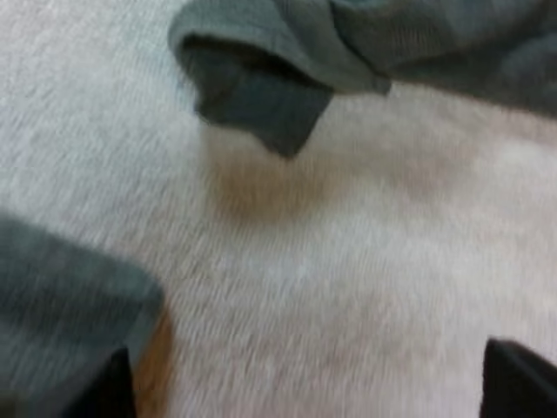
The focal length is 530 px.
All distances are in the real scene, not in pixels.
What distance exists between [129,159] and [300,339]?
11.5cm

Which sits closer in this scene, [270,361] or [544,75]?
[270,361]

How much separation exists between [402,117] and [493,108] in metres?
0.066

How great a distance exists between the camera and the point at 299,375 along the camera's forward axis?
0.246 metres

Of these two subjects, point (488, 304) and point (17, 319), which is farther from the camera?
point (488, 304)

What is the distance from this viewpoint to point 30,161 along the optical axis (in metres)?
0.226

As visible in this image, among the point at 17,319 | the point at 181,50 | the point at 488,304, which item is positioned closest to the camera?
the point at 17,319

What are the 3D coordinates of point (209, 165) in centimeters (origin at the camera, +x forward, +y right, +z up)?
(25.3, -3.6, 2.5)

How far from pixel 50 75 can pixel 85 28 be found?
29 mm

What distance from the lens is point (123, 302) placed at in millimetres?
224

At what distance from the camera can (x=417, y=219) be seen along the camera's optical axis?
0.941 feet

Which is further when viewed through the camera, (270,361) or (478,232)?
(478,232)

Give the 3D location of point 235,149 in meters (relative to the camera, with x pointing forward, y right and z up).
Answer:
(0.259, -0.024, 0.033)

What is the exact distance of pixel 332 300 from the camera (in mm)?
260

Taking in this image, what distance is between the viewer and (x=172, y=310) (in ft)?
0.765

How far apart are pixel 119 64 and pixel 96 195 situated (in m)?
0.064

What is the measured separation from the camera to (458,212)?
297 mm

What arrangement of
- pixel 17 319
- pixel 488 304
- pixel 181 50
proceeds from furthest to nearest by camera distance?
pixel 488 304 > pixel 181 50 > pixel 17 319

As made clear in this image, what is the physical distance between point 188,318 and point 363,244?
96mm

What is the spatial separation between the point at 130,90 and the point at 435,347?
7.74 inches

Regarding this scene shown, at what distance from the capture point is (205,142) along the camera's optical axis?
0.835 ft

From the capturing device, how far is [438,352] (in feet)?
0.897

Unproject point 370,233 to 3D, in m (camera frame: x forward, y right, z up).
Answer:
(0.275, 0.044, -0.009)
